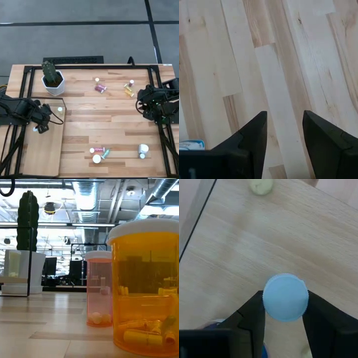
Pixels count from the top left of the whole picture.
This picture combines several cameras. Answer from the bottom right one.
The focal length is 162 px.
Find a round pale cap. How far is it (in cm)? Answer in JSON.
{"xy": [285, 297], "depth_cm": 9.0}
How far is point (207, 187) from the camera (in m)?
0.198
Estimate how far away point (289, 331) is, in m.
0.168
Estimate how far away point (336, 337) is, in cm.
6.1
